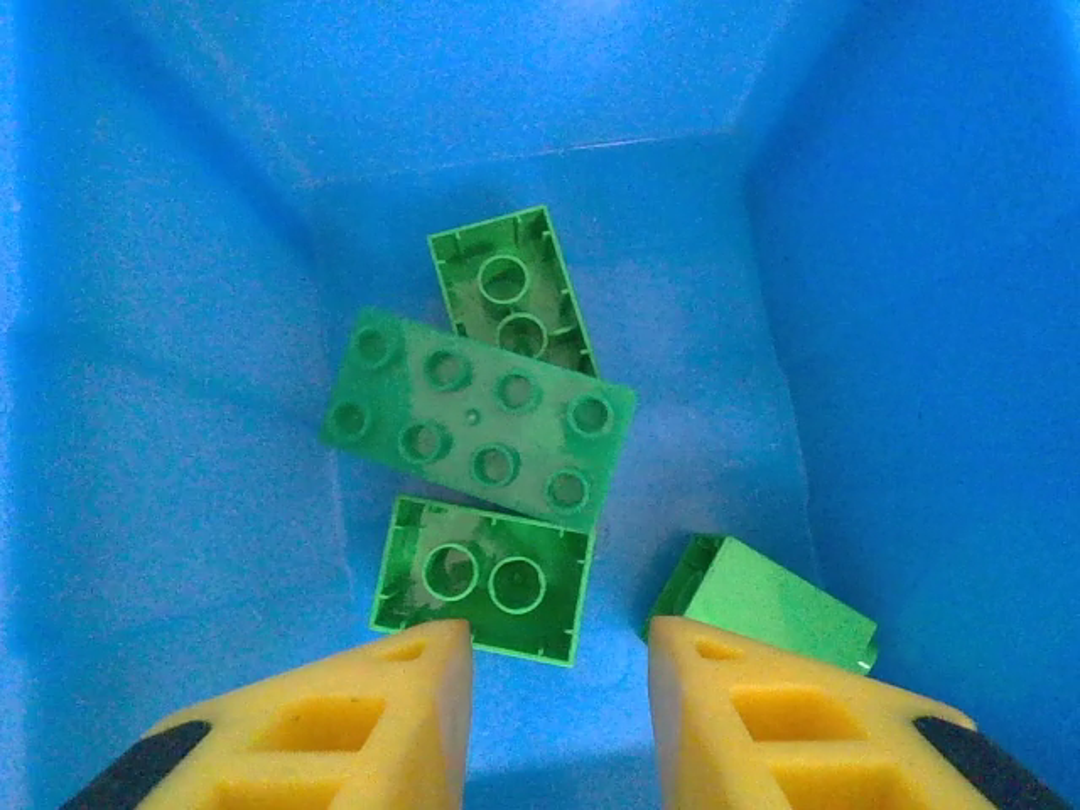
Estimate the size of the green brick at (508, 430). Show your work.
True span ≈ 6.5 cm
Opposite edges: (339, 378), (615, 463)
Span in the image = √((615 − 339)² + (463 − 378)²) = 289 px
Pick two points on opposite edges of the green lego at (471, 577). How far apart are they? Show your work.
True span ≈ 4.8 cm
Opposite edges: (383, 560), (582, 599)
Span in the image = √((582 − 383)² + (599 − 560)²) = 203 px
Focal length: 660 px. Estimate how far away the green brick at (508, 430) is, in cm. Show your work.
Distance from the camera = focal length × true span / span in the image = 660 × 6.5 / 289 = 14.8 cm
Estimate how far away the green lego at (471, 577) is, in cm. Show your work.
Distance from the camera = focal length × true span / span in the image = 660 × 4.8 / 203 = 15.6 cm
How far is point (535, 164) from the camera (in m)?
0.194
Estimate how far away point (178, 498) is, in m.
0.105
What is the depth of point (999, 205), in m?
0.099
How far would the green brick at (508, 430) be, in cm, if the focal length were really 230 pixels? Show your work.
Distance from the camera = focal length × true span / span in the image = 230 × 6.5 / 289 = 5.2 cm
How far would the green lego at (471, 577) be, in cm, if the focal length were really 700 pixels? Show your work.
Distance from the camera = focal length × true span / span in the image = 700 × 4.8 / 203 = 16.6 cm
